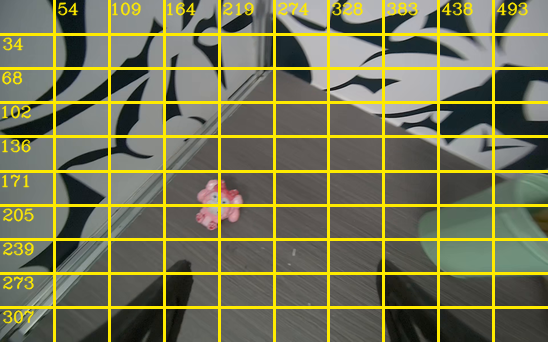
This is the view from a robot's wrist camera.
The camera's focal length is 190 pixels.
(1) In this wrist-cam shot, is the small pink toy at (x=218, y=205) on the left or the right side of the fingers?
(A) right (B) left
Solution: B
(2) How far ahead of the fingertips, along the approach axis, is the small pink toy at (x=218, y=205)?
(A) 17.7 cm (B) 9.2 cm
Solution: A
